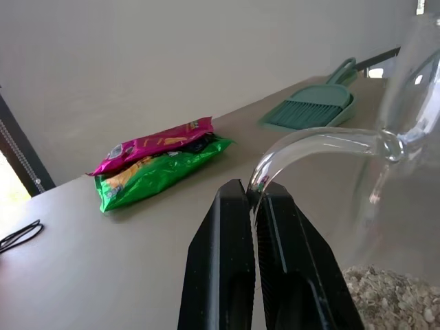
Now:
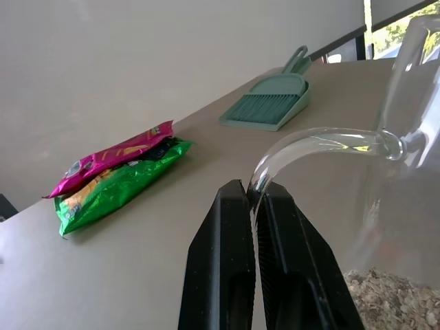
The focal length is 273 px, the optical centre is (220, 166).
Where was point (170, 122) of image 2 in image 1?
[209, 118]
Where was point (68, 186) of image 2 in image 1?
[110, 167]
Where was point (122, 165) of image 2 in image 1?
[161, 154]
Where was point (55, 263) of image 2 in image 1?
[95, 236]
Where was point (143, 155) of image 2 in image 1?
[182, 146]
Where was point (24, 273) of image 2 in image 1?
[67, 241]
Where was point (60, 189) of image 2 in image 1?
[102, 168]
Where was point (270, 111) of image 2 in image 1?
[311, 120]
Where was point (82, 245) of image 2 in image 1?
[121, 224]
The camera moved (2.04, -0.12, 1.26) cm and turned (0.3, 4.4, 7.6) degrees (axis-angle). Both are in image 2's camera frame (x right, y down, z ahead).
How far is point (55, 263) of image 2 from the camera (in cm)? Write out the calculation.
In image 1: (95, 236)
Lens distortion: small
Without the rotation = (95, 236) rotated by (-0.3, -4.4, -7.6) degrees = (80, 258)
Shift in x = 80 − 55 = 25 px
Pixels from centre = 80 − 220 = -140 px
Depth = (focal length × move right − pixels from centre × move ahead) / shift = (273 × 2.04 − (-140) × 1.26) / 25 = (556.92 − (-176.4)) / 25 = 733.32 / 25 = 29.3 cm
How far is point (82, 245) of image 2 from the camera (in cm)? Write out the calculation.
In image 1: (121, 224)
Lens distortion: small
Without the rotation = (121, 224) rotated by (-0.3, -4.4, -7.6) degrees = (106, 242)
Shift in x = 106 − 82 = 24 px
Pixels from centre = 106 − 220 = -114 px
Depth = (focal length × move right − pixels from centre × move ahead) / shift = (273 × 2.04 − (-114) × 1.26) / 24 = (556.92 − (-143.64)) / 24 = 700.56 / 24 = 29.2 cm
